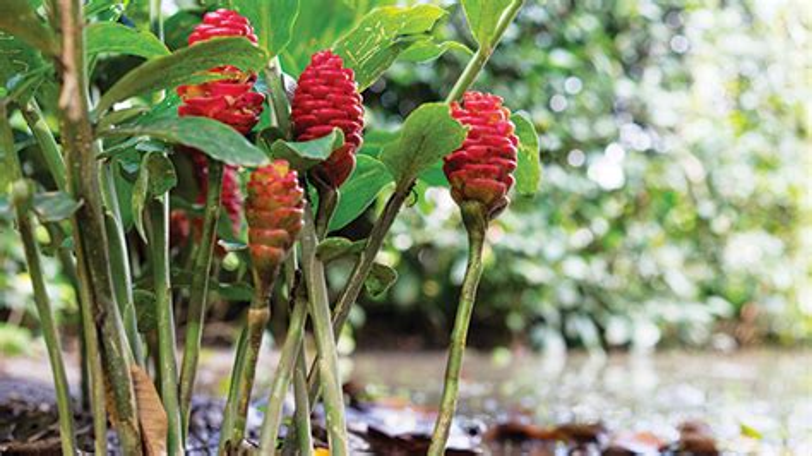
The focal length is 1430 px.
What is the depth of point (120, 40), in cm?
101.4
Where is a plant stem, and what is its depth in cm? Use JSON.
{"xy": [201, 292], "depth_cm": 102.3}
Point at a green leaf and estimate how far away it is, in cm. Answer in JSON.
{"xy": [184, 67], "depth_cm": 92.0}
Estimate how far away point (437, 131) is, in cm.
98.9
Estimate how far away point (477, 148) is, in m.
1.008
